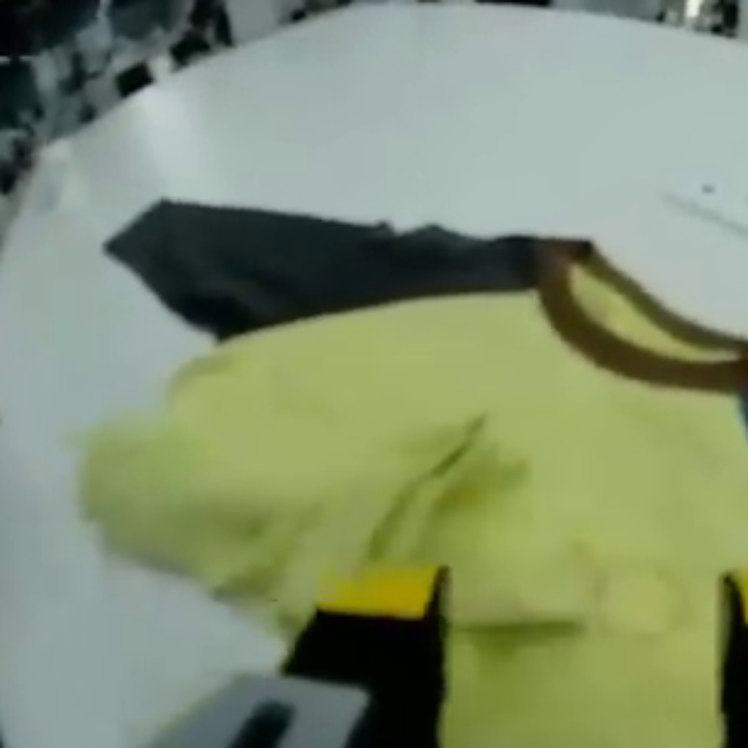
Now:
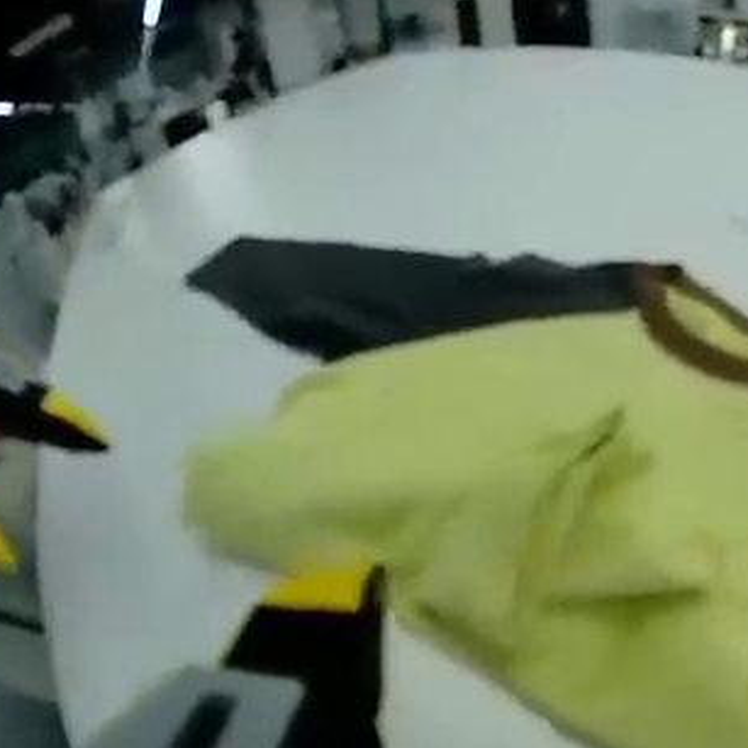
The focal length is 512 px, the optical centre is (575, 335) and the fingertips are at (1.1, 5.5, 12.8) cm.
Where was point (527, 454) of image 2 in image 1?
[394, 457]
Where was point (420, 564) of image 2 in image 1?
[276, 578]
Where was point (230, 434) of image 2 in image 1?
[124, 419]
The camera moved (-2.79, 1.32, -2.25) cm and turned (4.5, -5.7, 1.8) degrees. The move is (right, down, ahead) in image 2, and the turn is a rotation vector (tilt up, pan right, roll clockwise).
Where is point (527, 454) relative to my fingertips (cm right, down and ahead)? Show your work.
Match in image 1: (394, 457)
Lens distortion: too large to triangulate
Depth by eye: about 21.9 cm
Right of the camera = (x - centre x) * depth / focal length = (527 - 575) * 21.9 / 512 = -2.1 cm
Down from the camera = (y - centre y) * depth / focal length = (454 - 335) * 21.9 / 512 = 5.1 cm
Offset = (right, down, depth) - fingertips = (-2.1, 5.1, 21.9) - (1.1, 5.5, 12.8) = (-3.2, -0.4, 9.1) cm
Between the fingers? no
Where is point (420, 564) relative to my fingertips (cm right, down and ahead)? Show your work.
Match in image 1: (276, 578)
Lens distortion: too large to triangulate
Depth by eye: about 18.1 cm
Right of the camera: about -6.1 cm
Down from the camera: about 9.0 cm
Offset = (right, down, depth) - fingertips = (-6.1, 9.0, 18.1) - (1.1, 5.5, 12.8) = (-7.2, 3.5, 5.3) cm
Between the fingers? no
